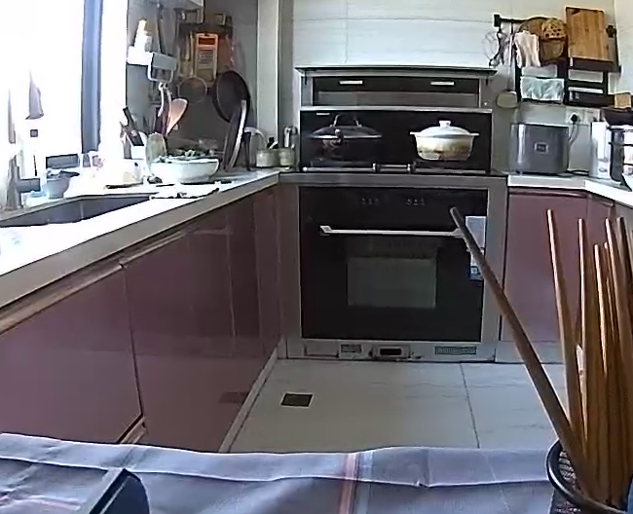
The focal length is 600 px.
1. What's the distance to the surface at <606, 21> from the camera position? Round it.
2.5 m
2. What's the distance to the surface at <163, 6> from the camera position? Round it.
2.4 m
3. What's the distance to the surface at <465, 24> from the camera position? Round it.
2.7 m
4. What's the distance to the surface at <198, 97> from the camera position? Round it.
2.7 m
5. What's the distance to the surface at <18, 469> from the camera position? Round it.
0.4 m
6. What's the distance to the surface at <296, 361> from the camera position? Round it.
2.5 m
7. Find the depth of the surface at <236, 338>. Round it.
1.9 m
